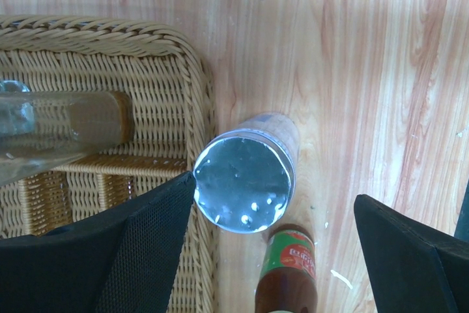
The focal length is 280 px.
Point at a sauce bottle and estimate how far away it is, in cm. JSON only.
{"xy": [286, 289], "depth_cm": 21.5}
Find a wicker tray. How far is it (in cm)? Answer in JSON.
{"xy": [69, 53], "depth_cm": 28.8}
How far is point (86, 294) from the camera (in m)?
0.064
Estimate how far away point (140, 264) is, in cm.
8.9
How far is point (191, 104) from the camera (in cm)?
23.6
